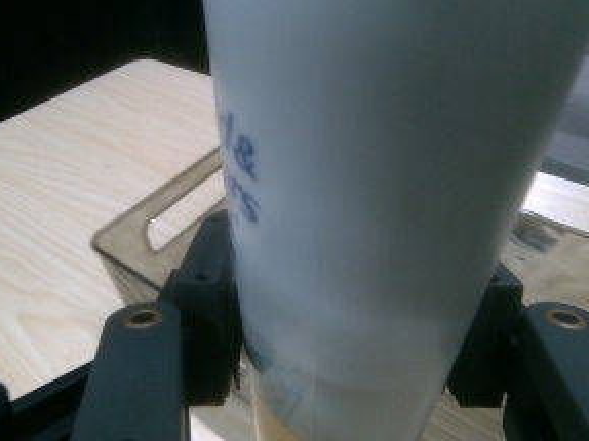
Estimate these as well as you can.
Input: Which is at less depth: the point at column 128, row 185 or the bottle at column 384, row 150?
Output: bottle at column 384, row 150
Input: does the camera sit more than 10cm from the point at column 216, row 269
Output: nope
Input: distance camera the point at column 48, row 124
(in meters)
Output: 0.497
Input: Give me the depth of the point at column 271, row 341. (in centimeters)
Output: 6.8
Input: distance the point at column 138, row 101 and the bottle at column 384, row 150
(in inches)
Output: 21.3
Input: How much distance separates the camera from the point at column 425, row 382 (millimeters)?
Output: 71
